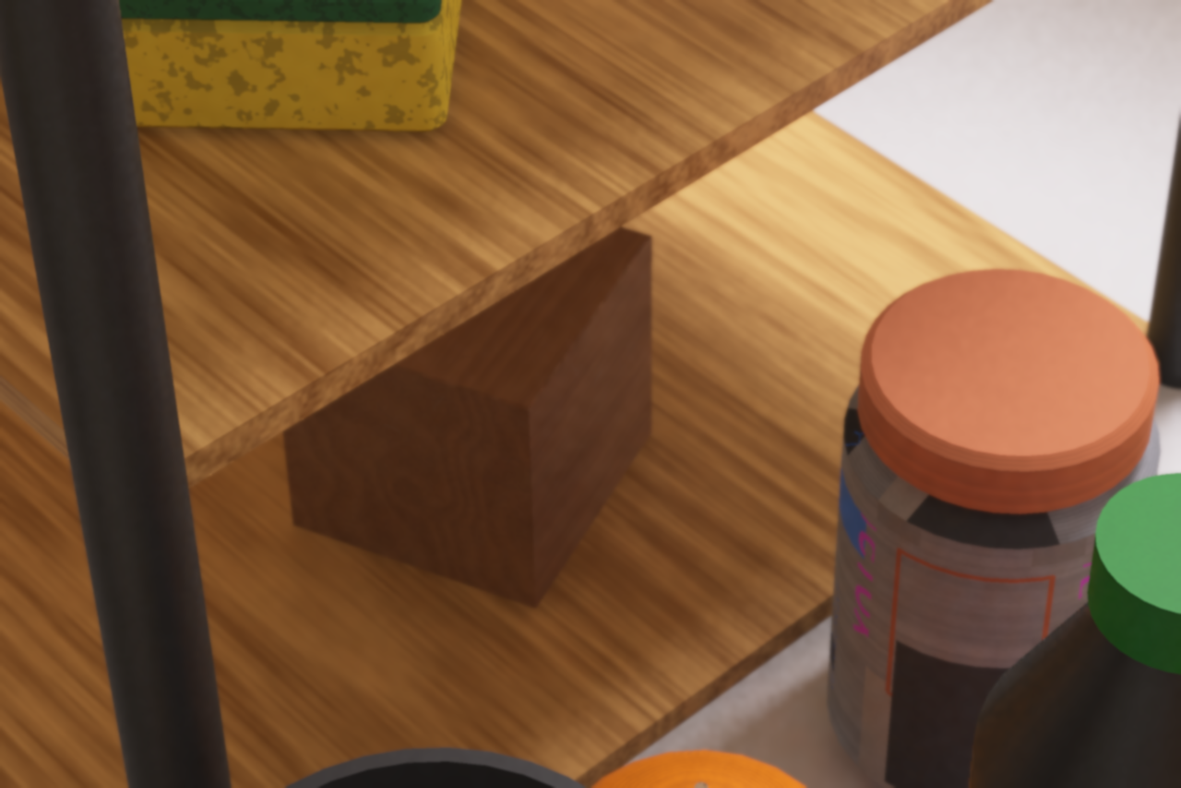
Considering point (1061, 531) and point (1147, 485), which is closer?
point (1147, 485)

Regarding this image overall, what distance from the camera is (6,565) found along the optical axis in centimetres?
67.9

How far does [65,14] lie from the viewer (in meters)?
0.41

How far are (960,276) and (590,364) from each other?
9.2 cm

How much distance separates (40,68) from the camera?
0.42 meters

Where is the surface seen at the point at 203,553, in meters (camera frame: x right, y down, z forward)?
(-0.086, 0.035, 0.681)

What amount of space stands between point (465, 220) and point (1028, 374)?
116 mm

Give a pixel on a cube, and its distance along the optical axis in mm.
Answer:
(493,430), 635 mm

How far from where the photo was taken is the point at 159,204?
53.8 centimetres

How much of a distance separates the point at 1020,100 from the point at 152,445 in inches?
15.36

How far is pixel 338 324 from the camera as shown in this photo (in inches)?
20.27

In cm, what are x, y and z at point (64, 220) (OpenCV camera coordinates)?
(-7.5, -2.5, 43.7)

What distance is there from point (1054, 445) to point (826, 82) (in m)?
0.08

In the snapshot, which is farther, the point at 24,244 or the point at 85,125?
the point at 24,244

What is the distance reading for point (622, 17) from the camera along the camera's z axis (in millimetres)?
577

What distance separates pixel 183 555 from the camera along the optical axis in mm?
490

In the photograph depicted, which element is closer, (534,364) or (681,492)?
(534,364)

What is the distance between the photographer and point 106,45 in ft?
1.38
